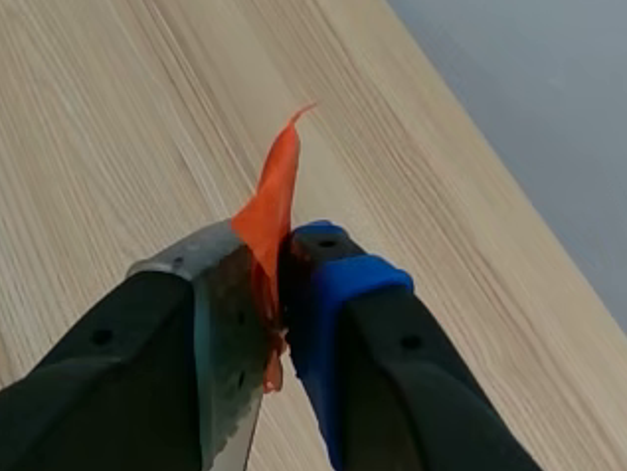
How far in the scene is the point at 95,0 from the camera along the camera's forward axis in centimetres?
54.8

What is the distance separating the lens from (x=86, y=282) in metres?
0.428

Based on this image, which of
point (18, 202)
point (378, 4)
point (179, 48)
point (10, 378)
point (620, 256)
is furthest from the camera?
point (620, 256)

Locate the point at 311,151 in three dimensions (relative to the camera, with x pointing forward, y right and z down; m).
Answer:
(0.544, -0.001, -0.059)

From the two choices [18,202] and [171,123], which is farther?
[171,123]

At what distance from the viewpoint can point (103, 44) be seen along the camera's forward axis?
52.8cm

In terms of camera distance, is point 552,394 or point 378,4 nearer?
point 552,394

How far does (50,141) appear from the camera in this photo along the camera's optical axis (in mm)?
470

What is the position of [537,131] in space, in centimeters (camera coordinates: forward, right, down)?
(96.1, 28.1, -13.1)

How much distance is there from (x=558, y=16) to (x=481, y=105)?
0.485 feet

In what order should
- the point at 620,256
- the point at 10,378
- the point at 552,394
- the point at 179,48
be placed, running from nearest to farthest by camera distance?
the point at 10,378 < the point at 552,394 < the point at 179,48 < the point at 620,256

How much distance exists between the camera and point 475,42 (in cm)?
86.5

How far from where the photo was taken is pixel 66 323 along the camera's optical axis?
16.19 inches

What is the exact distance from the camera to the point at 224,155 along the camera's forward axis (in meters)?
0.514

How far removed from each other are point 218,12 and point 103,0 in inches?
3.33

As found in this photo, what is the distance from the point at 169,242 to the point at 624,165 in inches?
28.66

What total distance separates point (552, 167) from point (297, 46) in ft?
1.722

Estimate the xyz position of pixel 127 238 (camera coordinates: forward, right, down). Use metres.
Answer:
(0.452, -0.107, 0.002)

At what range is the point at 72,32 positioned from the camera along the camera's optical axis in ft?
1.721

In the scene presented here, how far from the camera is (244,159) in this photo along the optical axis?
51.7cm

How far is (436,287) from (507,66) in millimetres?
460

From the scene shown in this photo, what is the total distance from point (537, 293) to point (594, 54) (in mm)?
430

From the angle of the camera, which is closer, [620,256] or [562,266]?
[562,266]
